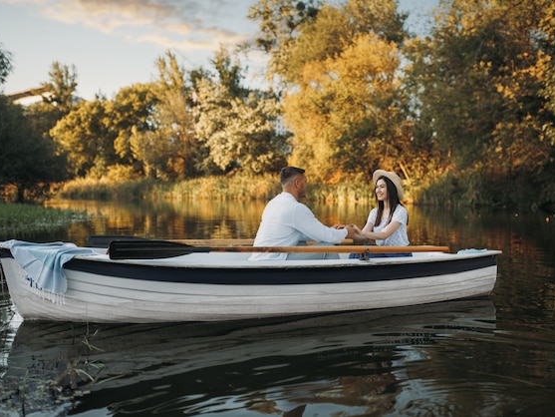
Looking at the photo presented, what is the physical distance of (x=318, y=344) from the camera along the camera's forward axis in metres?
5.13

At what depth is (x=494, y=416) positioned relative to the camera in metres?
3.55

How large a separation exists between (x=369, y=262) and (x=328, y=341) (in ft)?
3.38

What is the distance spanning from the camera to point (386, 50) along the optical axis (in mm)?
31050

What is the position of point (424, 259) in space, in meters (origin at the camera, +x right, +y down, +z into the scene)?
(1.57, 0.55, 6.22)

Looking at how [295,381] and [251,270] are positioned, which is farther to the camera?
[251,270]

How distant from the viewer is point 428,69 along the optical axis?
960 inches

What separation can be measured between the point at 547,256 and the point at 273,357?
291 inches

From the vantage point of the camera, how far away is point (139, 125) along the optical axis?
50969mm

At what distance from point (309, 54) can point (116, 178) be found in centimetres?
2101

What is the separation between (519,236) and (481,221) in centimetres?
422

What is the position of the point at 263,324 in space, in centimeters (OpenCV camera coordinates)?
(-14, 114, 574)

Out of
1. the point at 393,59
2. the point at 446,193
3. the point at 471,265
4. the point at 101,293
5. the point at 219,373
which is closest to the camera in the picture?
the point at 219,373

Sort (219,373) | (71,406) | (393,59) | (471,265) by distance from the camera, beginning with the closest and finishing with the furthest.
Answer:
(71,406), (219,373), (471,265), (393,59)

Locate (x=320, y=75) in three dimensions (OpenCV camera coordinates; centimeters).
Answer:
(250, -776, 3404)

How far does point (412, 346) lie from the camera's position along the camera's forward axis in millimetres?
5054

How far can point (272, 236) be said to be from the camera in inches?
236

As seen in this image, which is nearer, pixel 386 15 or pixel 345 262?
pixel 345 262

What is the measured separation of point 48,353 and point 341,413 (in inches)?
102

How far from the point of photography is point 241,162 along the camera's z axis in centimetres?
4011

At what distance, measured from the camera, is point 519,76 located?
20.7 metres

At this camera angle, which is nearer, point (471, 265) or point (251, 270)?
point (251, 270)

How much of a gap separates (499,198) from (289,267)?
2115 centimetres
